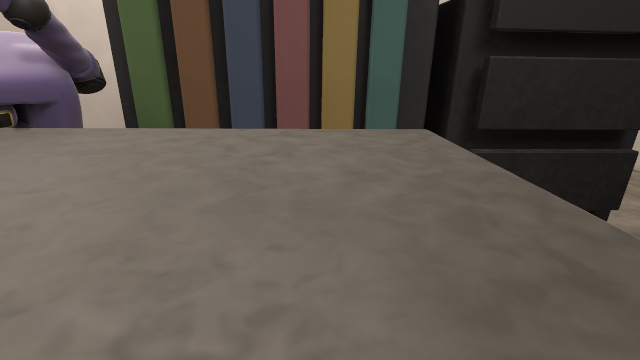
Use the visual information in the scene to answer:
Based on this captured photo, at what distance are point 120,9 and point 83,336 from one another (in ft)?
4.284

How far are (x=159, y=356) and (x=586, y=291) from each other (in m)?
0.251

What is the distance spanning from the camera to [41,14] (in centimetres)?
76.2

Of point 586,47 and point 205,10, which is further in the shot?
point 586,47

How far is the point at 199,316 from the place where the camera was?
0.181 m

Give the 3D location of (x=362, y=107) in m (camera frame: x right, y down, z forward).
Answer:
(0.177, -0.302, 1.356)

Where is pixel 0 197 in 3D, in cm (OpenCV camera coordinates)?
(-32.5, 1.8, 33.1)

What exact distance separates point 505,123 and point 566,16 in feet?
1.377

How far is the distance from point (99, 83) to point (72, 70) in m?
0.103

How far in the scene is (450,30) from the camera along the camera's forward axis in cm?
137.5

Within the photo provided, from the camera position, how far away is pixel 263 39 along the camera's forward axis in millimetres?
1245

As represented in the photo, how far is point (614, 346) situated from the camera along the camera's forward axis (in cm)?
16.6

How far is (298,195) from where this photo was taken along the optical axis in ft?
1.143

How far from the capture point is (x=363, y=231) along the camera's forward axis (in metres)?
0.276

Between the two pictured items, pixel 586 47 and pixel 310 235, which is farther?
pixel 586 47

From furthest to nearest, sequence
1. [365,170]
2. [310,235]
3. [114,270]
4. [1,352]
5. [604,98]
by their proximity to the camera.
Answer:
[604,98] → [365,170] → [310,235] → [114,270] → [1,352]

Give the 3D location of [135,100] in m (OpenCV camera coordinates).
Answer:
(-0.699, -0.301, 1.234)

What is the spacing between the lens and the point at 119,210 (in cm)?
30.7

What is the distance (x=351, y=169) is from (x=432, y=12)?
1.100m

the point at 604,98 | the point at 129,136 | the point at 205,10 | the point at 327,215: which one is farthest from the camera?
the point at 604,98

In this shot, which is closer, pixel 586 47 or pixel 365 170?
pixel 365 170

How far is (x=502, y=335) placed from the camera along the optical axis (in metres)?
0.171

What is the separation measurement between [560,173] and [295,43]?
4.079ft
